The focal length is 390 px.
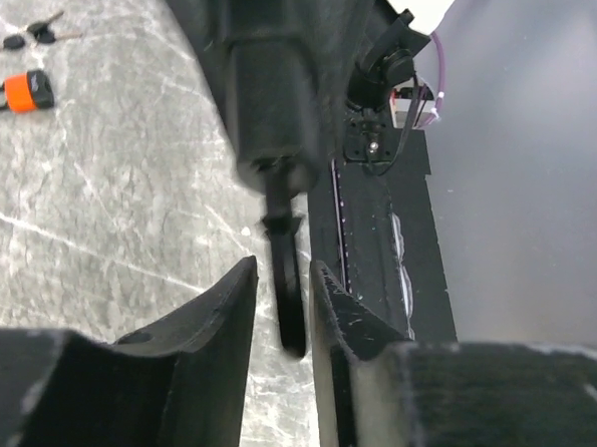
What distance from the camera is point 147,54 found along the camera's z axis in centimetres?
50.3

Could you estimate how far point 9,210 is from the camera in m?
0.413

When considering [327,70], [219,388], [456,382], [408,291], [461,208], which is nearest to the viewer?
[456,382]

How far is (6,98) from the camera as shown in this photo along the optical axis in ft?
1.432

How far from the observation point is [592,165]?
54.6cm

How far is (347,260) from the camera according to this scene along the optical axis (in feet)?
1.474

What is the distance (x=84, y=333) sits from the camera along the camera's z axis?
384 millimetres

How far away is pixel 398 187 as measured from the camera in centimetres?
48.5

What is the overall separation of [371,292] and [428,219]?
0.386 ft

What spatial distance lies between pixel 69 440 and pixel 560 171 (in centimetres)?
63.2

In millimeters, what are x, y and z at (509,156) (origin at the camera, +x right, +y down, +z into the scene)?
(286, -90, 528)

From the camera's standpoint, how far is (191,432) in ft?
0.230

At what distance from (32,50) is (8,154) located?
14.6 centimetres

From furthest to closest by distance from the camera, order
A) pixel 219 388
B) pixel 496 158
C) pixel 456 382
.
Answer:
pixel 496 158 > pixel 219 388 > pixel 456 382

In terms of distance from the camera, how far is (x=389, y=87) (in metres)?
0.471

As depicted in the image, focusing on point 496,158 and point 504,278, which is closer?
point 504,278

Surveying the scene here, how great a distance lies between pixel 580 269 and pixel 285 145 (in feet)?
1.757

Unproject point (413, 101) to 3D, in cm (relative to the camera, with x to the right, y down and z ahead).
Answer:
(15.5, -16.4, 52.6)

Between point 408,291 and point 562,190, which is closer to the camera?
point 408,291

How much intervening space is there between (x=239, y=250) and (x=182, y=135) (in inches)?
6.23

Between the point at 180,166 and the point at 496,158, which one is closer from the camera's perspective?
the point at 180,166

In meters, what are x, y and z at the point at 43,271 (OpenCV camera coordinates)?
(-0.261, 0.049, 0.398)

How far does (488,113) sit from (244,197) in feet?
1.192
